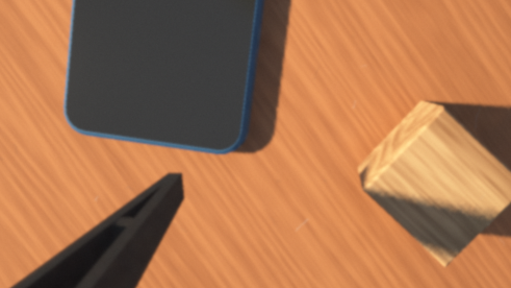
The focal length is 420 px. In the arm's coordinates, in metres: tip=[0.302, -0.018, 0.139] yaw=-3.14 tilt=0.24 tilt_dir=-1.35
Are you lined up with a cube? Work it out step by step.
Cube: at (437, 181)
Going straight down, the gripper lands at: (347, 157)
Error right in the image ≈ 0.027 m
Error up in the image ≈ 0.000 m
Image right, in the arm's axes = (cos(yaw), sin(yaw)) = (cos(-3.14), sin(-3.14)) = (-1.000, -0.002)
Image up, in the arm's axes = (-sin(yaw), cos(yaw)) = (0.002, -1.000)
Move = error right × image right + error up × image up = 0.027 × (-1.000, -0.002) + 0.000 × (0.002, -1.000) = (-0.027, 0.000) m
New position = tip + move = (0.302, -0.018) + (-0.027, 0.000) = (0.275, -0.018) m
Distance to move = √((-0.027)² + 0.000²) = 0.027 m
Lined up (within 0.02 m)? 0.027 ≥ 0.02, so no
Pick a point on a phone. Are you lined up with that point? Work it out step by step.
Phone: at (170, 1)
Going straight down, the gripper lands at: (347, 157)
Error right in the image ≈ -0.068 m
Error up in the image ≈ 0.060 m
Image right, in the arm's axes = (cos(yaw), sin(yaw)) = (cos(-3.14), sin(-3.14)) = (-1.000, -0.002)
Image up, in the arm's axes = (-sin(yaw), cos(yaw)) = (0.002, -1.000)
Move = error right × image right + error up × image up = -0.068 × (-1.000, -0.002) + 0.060 × (0.002, -1.000) = (0.068, -0.060) m
New position = tip + move = (0.302, -0.018) + (0.068, -0.060) = (0.370, -0.078) m
Distance to move = √(0.068² + (-0.060)²) = 0.091 m
Lined up (within 0.02 m)? 0.091 ≥ 0.02, so no
